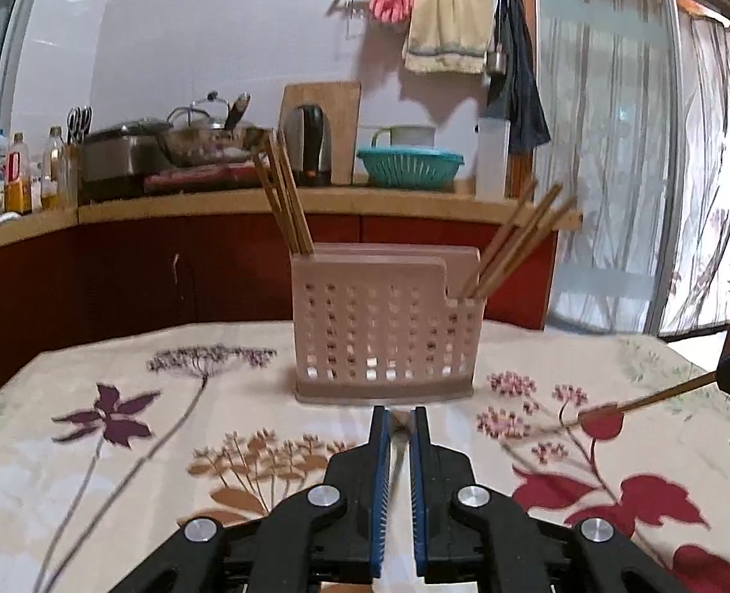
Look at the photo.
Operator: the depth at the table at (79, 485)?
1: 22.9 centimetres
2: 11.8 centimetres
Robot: 1
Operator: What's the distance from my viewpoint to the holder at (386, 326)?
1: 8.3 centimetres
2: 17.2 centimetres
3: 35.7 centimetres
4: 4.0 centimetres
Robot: 3
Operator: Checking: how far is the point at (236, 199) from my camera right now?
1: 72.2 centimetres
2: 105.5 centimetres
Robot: 1
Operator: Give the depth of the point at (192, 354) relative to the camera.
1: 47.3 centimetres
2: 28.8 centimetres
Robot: 1
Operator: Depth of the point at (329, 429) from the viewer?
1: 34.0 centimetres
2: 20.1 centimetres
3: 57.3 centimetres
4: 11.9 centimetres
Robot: 1
